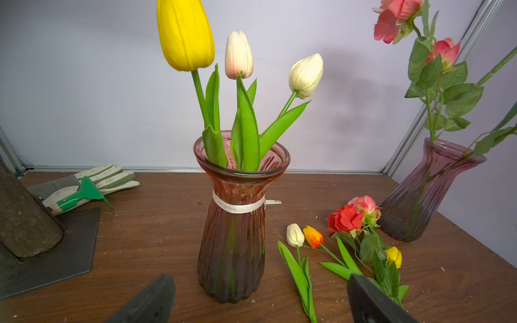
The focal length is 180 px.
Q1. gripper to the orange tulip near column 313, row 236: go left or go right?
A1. Confirmed: right.

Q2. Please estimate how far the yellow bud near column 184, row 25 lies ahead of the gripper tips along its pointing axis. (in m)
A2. It's 0.072 meters.

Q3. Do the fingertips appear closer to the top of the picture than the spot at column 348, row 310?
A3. Yes.

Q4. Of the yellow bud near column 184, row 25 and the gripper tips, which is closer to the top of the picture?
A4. The yellow bud near column 184, row 25 is nearer the top of the picture than the gripper tips.

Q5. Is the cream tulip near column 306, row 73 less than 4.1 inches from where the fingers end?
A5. No

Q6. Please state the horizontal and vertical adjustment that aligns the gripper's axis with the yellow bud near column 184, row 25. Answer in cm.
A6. The gripper should go 4.5 centimeters to the left and 11.4 centimeters up.

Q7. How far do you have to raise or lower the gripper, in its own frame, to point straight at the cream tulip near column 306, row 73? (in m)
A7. Move 0.091 meters up.

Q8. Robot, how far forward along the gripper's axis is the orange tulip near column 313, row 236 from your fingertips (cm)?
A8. That'd be 21.8 centimeters.

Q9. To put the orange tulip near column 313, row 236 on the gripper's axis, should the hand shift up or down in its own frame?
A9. It's down in the gripper's frame.

